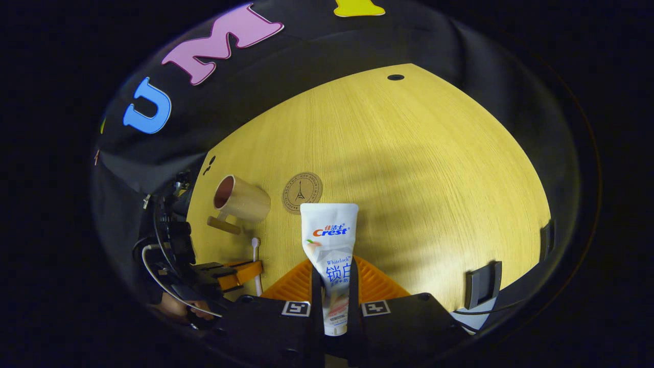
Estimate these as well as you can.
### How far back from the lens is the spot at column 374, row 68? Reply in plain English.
About 43.7 cm from the camera.

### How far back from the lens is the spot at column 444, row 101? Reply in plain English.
About 26.6 cm from the camera.

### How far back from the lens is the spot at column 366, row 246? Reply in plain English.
About 21.7 cm from the camera.

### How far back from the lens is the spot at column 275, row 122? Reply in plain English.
About 50.6 cm from the camera.

